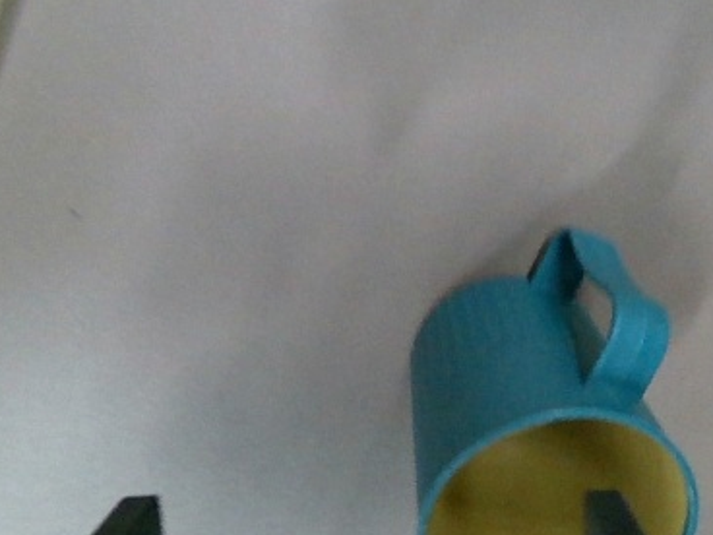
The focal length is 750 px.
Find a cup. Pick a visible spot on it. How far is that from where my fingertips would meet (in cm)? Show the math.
Where the fingertips would meet: pixel (375, 504), depth ≈ 16.4 cm
Cup: pixel (529, 413), depth ≈ 19.4 cm
Ahead = object depth − fingertip depth = 19.4 − 16.4 = 3.0 cm
Right of the fingertips ≈ 3.8 cm
Down from the fingertips ≈ -1.3 cm
Straight-line distance = √(ahead² + right² + down²) = √(3.0² + 3.8² + (-1.3)²) = 5.0 cm
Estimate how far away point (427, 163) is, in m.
0.27
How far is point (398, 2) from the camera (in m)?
0.25
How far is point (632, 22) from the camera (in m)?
0.26
